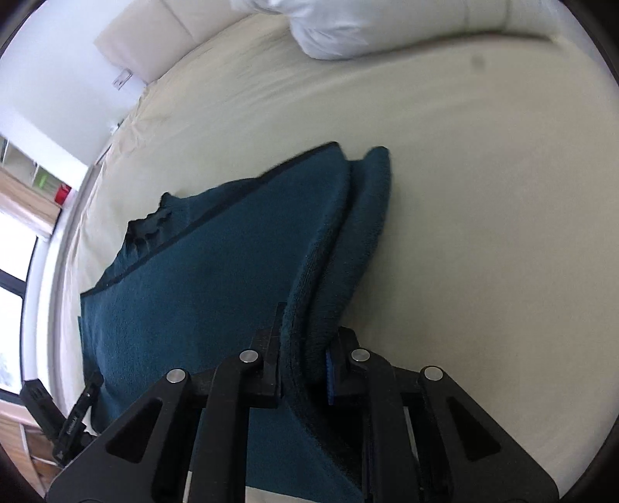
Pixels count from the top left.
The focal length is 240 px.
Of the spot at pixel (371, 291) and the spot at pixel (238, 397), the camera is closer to the spot at pixel (238, 397).
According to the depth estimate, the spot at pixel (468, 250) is 138 millimetres from the camera.
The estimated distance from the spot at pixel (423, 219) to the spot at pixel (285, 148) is 158 millimetres.
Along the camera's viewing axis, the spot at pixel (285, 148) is 237 millimetres out.
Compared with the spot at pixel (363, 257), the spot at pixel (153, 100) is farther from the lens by 579 millimetres.
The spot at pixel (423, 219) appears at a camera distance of 158 millimetres.
